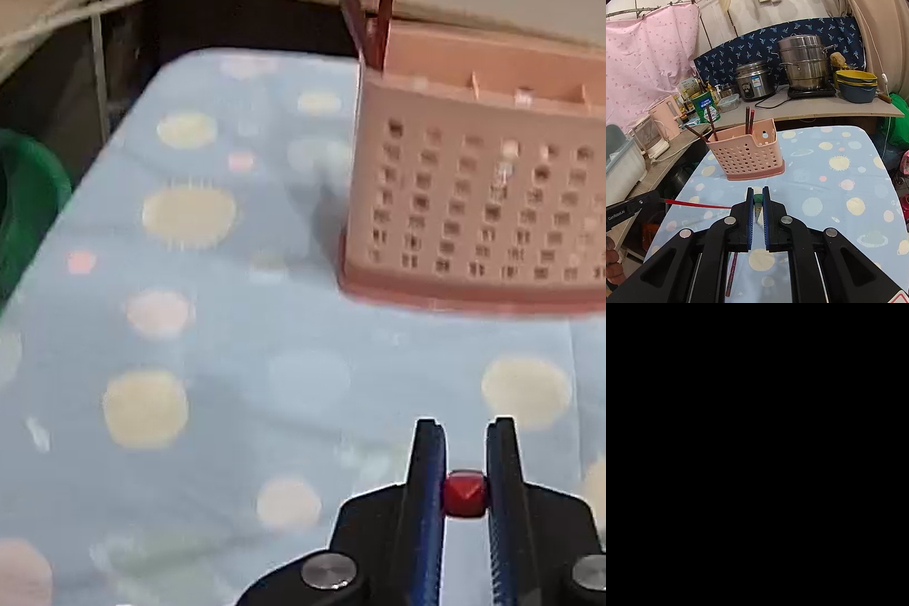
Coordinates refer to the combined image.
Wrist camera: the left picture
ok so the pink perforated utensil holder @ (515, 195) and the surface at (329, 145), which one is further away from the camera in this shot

It would be the surface at (329, 145).

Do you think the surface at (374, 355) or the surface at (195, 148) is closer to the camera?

The surface at (374, 355) is nearer the lens.

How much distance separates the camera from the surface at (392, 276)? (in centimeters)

38.8 cm.

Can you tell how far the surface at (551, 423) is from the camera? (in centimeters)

34.5 cm, roughly.

